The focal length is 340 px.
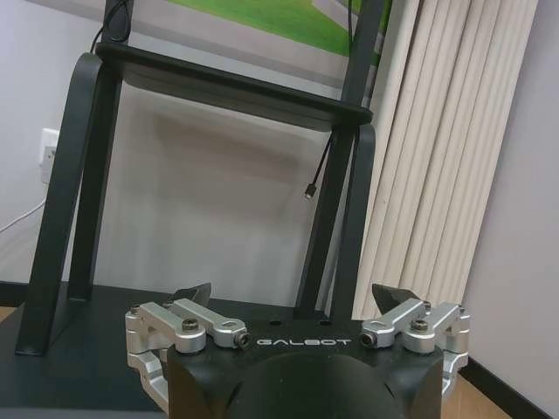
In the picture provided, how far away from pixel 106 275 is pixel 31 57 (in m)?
0.523

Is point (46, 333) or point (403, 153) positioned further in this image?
point (403, 153)

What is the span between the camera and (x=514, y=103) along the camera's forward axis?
0.912m

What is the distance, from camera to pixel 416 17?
806 mm

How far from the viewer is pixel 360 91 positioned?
2.567ft

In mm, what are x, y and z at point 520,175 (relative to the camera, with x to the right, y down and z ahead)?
(628, -94, 870)

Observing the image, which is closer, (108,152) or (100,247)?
(108,152)

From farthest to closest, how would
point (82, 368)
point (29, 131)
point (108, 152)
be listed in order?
1. point (29, 131)
2. point (108, 152)
3. point (82, 368)

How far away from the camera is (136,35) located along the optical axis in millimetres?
787

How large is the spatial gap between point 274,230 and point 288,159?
0.647 ft

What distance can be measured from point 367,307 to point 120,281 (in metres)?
0.633

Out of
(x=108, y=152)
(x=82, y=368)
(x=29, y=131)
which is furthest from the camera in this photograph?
(x=29, y=131)

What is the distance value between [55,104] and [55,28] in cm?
16.2

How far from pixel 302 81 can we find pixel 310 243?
1.386ft

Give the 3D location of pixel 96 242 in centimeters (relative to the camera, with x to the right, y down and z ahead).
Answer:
(-39.0, 6.5, 74.4)

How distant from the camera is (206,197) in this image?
88.9 centimetres

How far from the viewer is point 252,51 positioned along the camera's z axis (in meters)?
0.853

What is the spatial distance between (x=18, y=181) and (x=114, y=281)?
318mm

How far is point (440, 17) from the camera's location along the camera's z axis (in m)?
0.802

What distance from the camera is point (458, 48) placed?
83.2 cm

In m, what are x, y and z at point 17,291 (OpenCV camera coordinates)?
(-0.616, 0.191, 0.813)

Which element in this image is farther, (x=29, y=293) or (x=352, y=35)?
(x=352, y=35)

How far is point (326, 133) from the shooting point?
0.938m
